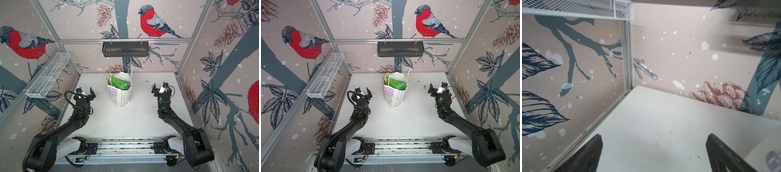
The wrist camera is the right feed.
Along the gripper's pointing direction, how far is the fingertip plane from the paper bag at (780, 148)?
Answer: 3.2 centimeters.
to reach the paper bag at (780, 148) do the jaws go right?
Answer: Yes.
